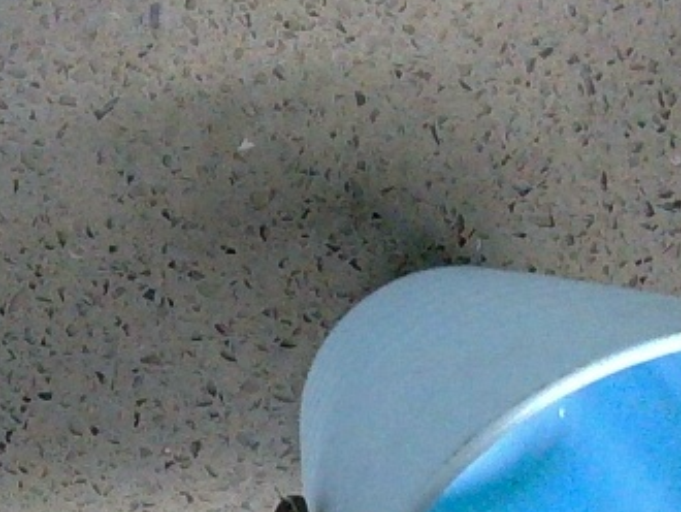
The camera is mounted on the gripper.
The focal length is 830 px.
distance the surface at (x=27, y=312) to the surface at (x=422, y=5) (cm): 10.4
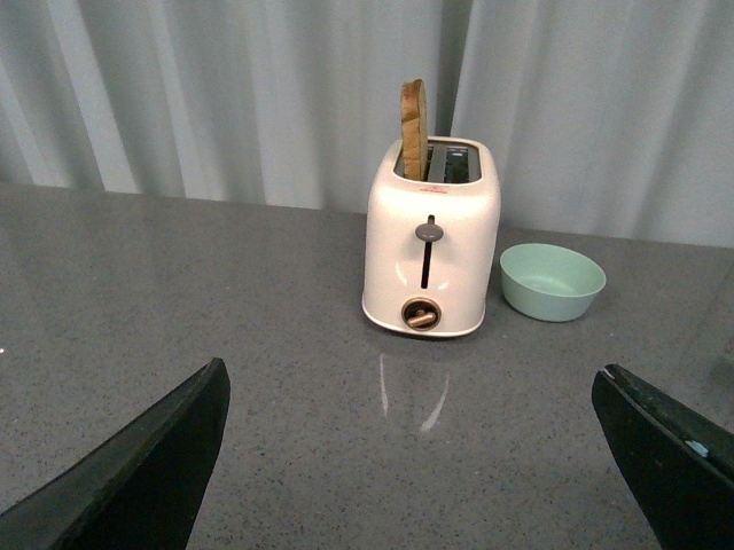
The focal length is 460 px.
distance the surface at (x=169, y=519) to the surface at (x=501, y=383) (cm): 39.7
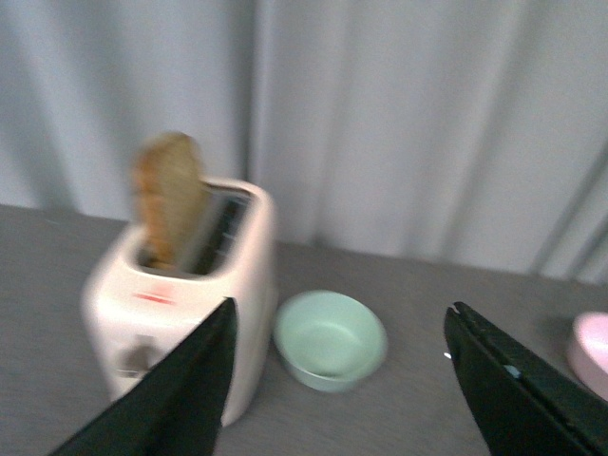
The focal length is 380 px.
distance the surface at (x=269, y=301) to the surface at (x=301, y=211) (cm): 19.0
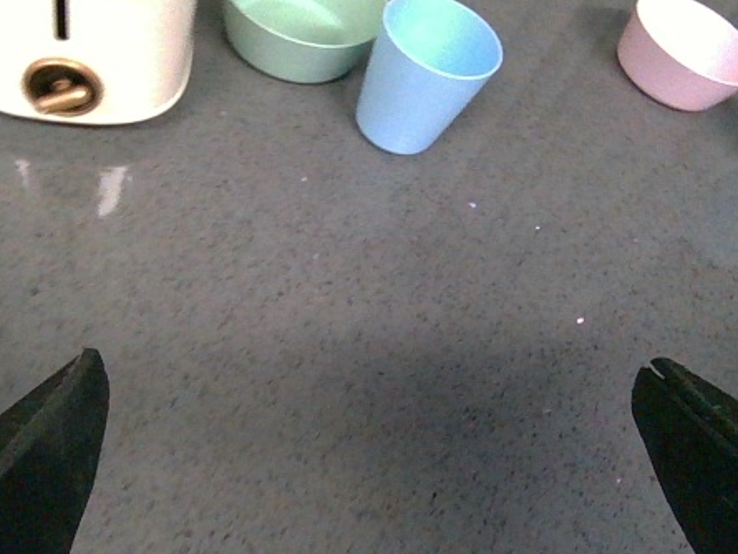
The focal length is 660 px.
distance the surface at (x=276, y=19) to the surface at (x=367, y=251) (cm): 20.1
